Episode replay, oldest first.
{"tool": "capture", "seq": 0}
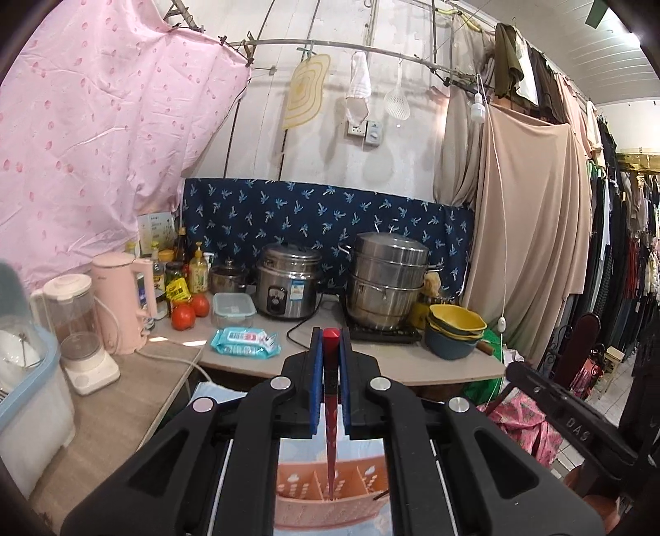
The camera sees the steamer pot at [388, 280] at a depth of 83 cm.
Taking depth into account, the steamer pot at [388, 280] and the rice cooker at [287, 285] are 35 cm apart.
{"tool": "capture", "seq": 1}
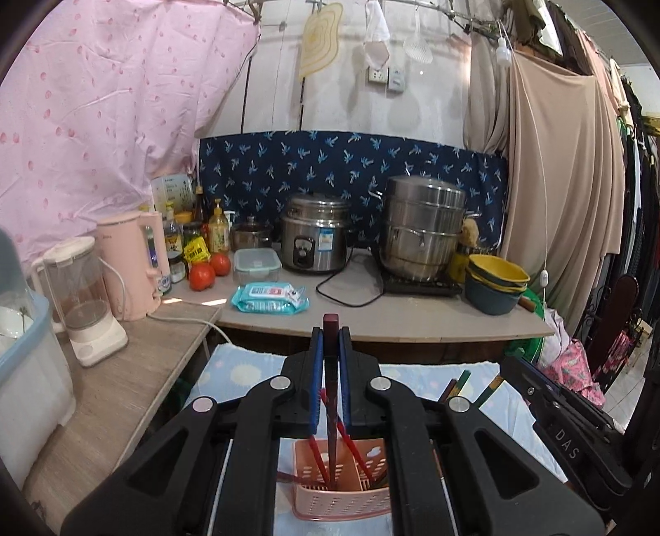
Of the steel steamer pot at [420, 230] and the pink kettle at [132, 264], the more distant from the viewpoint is the steel steamer pot.
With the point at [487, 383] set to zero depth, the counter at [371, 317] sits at 20 cm.
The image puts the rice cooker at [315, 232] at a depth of 82 cm.
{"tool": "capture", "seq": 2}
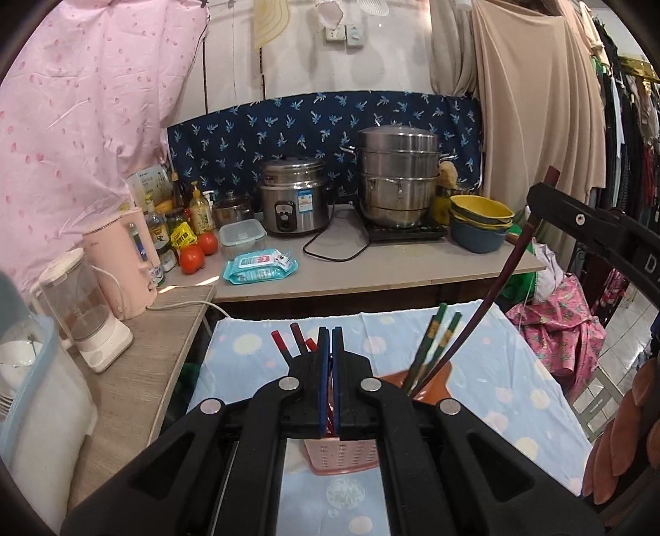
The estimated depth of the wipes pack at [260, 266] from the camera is 65 cm.
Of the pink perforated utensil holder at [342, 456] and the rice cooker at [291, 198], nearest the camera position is the pink perforated utensil holder.
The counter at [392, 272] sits 67 cm from the camera.
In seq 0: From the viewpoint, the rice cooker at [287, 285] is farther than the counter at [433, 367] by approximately 13 cm.
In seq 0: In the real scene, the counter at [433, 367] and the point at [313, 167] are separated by 103 cm, point to point.
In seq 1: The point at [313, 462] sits 20 cm from the camera.
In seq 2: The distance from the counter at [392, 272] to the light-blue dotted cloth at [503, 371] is 39 cm.
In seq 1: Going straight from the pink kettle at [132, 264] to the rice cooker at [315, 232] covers 55 cm.
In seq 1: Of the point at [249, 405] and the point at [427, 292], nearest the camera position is the point at [249, 405].
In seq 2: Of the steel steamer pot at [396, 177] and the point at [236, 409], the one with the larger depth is the steel steamer pot at [396, 177].
